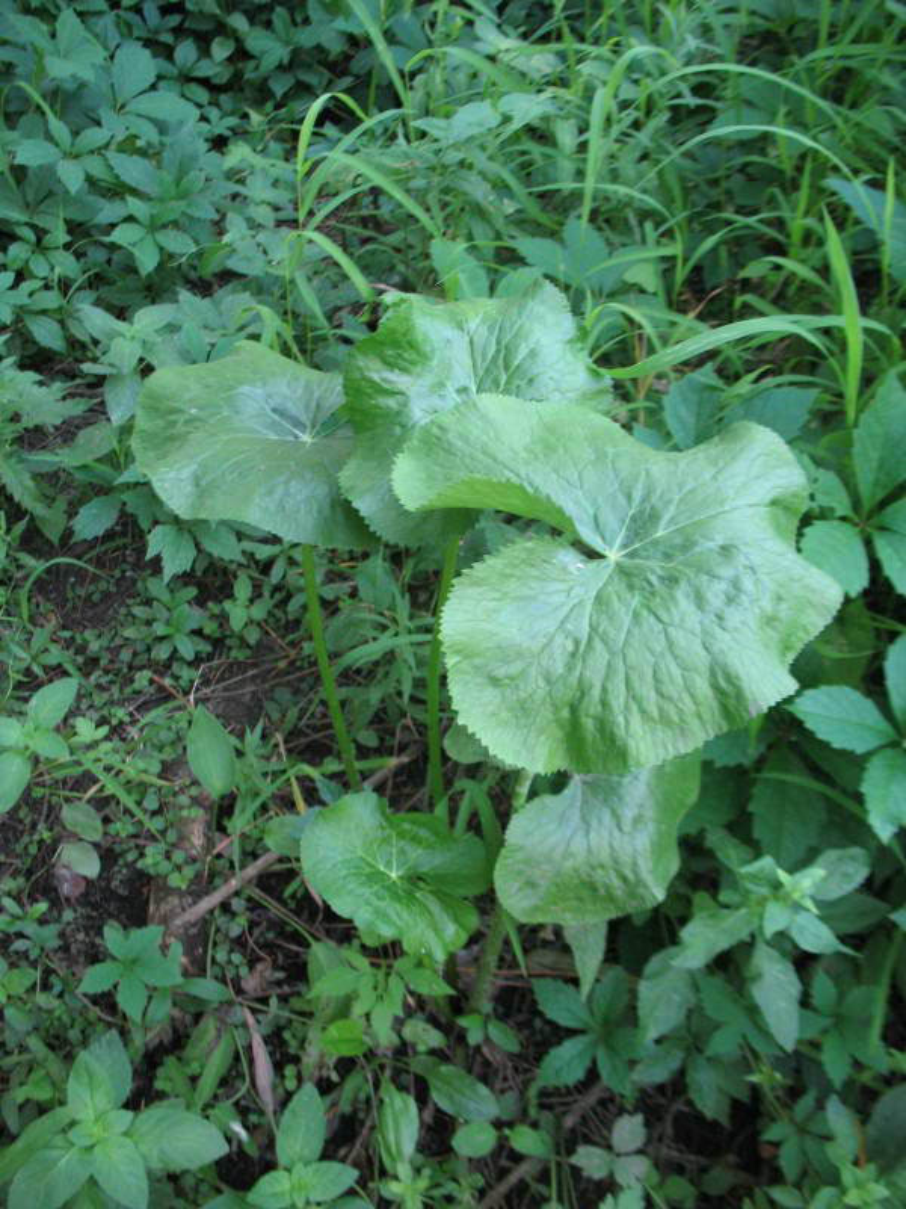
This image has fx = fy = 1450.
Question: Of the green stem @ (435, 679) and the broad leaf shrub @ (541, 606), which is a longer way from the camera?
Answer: green stem

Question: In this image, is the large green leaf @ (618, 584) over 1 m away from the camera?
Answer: nope

